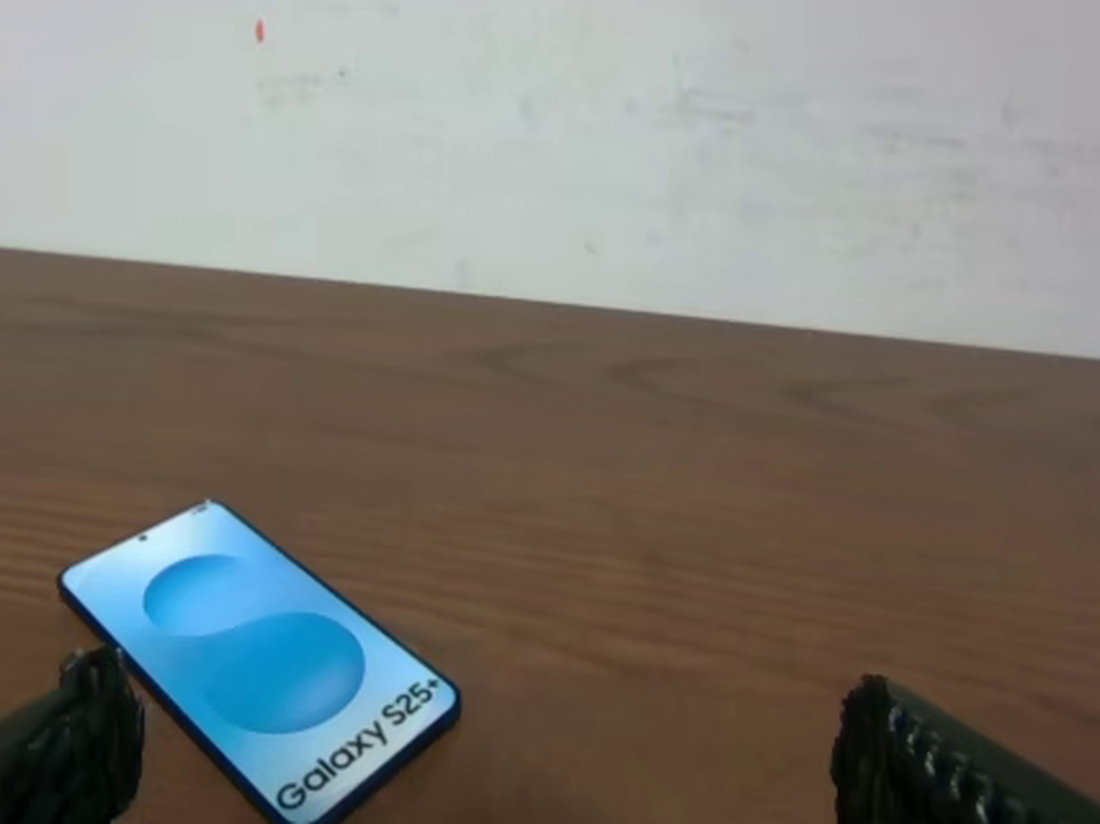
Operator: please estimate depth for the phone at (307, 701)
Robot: ~286mm
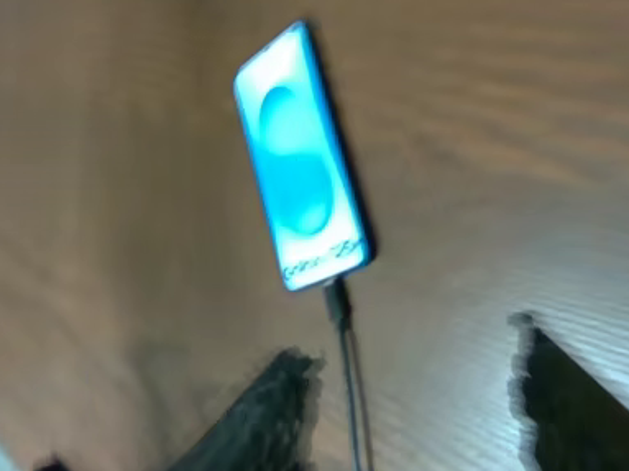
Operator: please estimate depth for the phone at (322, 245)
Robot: ~322mm
